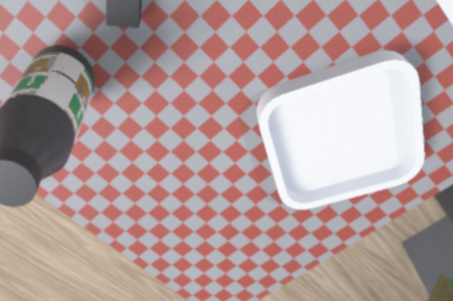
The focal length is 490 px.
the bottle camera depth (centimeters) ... 27
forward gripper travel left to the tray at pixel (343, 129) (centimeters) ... 28
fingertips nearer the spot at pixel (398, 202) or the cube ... cube
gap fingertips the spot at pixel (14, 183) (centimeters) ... 18
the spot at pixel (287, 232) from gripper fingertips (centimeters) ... 38
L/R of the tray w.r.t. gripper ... right
